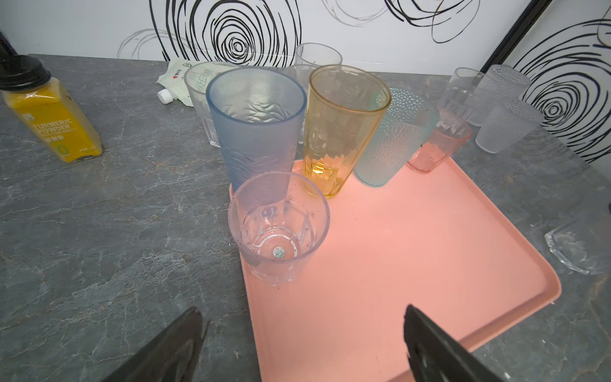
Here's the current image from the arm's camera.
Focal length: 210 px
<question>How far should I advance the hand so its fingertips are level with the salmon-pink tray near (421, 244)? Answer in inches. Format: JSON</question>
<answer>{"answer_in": 6}</answer>
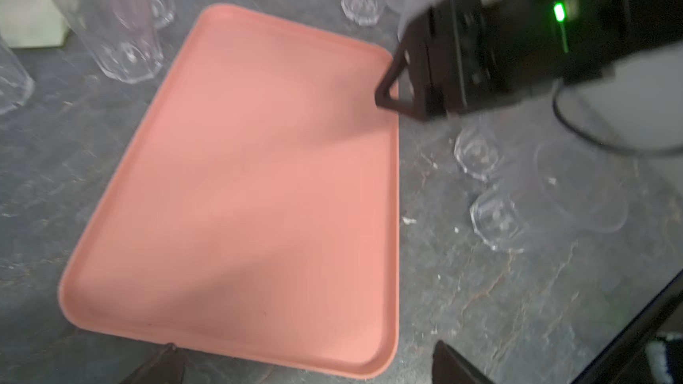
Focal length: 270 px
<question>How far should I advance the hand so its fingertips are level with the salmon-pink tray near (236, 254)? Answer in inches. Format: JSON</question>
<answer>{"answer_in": 5}</answer>
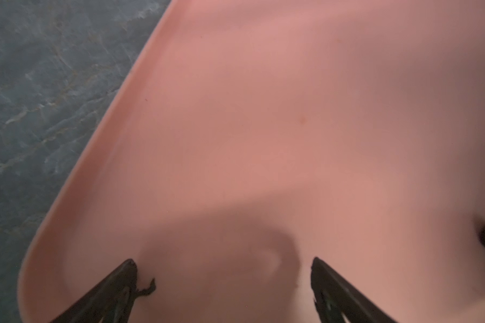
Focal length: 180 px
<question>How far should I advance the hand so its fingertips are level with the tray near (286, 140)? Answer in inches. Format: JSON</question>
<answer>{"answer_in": 2}</answer>
